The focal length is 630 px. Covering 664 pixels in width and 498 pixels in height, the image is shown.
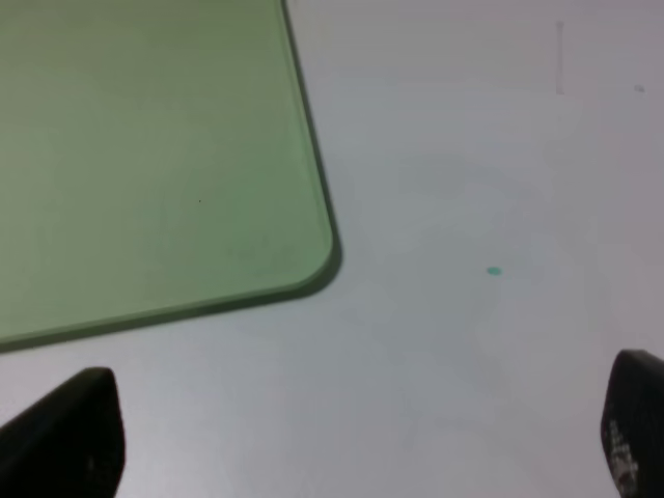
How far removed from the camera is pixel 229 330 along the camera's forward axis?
38.8 cm

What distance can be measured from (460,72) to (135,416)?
34.3 cm

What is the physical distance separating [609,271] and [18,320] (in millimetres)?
371

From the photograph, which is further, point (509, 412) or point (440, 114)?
point (440, 114)

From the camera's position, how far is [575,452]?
34.0 centimetres

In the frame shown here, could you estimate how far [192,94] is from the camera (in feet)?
1.62

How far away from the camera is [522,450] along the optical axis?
342mm

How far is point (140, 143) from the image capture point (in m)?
0.47

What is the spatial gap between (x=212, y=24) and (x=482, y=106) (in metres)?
0.24

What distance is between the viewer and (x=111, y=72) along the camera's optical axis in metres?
0.51

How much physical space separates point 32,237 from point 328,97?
235 millimetres

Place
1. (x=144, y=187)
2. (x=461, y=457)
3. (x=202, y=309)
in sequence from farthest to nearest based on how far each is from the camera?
(x=144, y=187) → (x=202, y=309) → (x=461, y=457)

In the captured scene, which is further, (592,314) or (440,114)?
(440,114)

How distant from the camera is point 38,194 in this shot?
1.474 feet

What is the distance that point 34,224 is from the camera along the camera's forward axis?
436 millimetres

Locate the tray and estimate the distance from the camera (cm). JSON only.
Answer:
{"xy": [157, 156], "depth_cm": 46.2}

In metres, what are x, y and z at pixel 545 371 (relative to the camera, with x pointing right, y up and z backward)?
(0.123, -0.073, -0.365)

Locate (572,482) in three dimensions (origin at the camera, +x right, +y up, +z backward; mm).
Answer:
(125, -124, -332)
